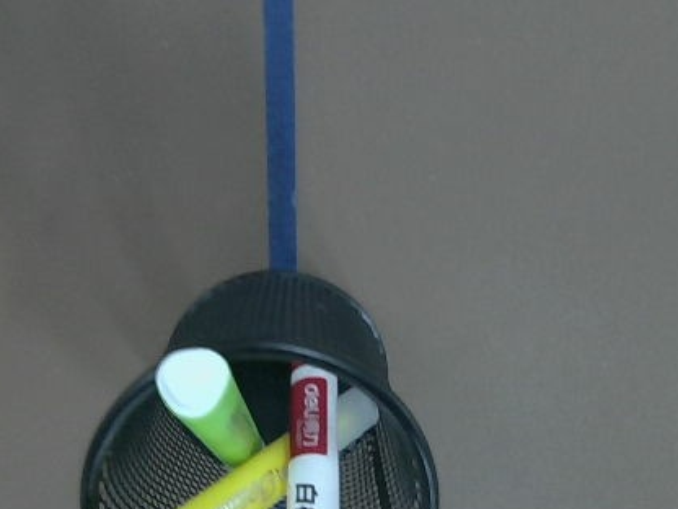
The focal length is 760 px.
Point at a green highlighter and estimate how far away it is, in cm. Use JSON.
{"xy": [198, 389], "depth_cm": 15.6}
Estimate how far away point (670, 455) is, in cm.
28.7
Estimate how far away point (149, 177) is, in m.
0.26
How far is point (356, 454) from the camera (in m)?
0.26
